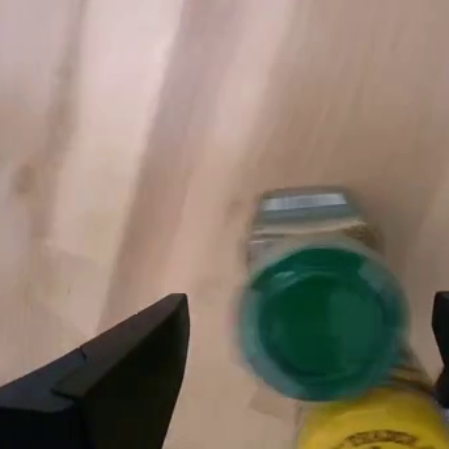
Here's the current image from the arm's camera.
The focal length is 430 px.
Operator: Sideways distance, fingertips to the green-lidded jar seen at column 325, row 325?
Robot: 0.2 inches to the right.
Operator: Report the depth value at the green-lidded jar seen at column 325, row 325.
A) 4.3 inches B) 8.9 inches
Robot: A
